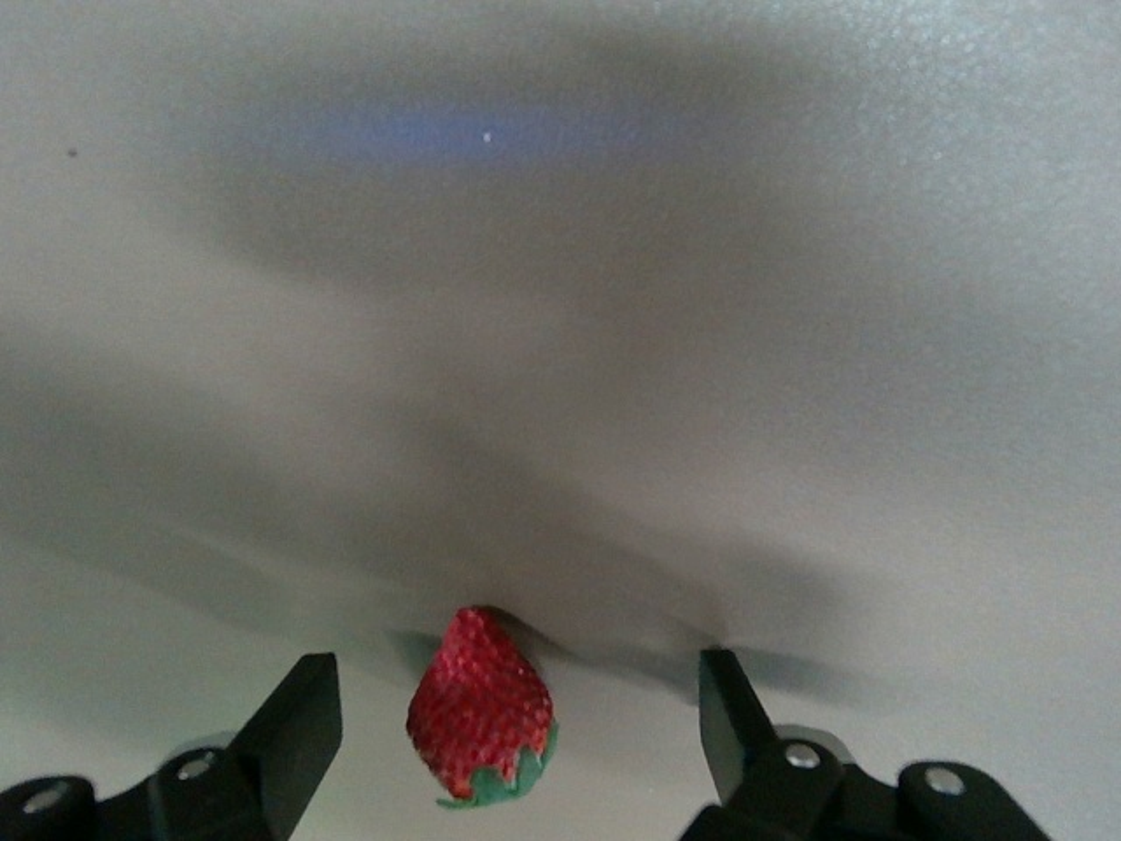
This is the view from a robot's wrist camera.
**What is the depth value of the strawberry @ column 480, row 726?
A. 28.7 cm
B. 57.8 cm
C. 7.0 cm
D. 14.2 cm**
D

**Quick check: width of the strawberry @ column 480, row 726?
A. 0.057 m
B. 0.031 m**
B

